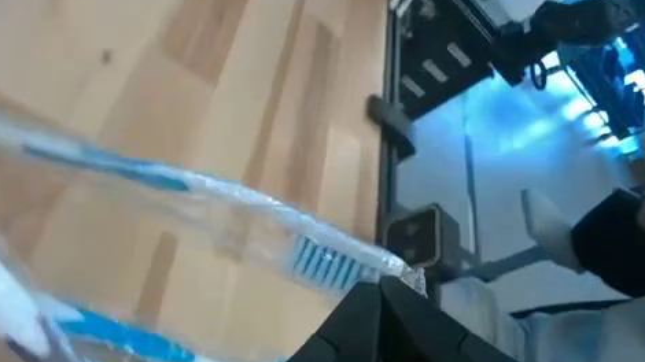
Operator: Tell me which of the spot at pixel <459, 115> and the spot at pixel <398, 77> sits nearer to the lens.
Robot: The spot at pixel <398, 77>.
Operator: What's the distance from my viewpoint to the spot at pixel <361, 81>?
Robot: About 15.4 in.
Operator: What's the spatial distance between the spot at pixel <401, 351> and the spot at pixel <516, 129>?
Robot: About 137.6 in.
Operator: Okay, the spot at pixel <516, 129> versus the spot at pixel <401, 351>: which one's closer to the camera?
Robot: The spot at pixel <401, 351>.
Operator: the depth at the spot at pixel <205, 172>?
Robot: About 9.5 in.
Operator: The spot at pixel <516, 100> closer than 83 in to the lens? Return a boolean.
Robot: False
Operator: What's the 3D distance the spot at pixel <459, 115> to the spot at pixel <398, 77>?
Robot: About 93.2 in.
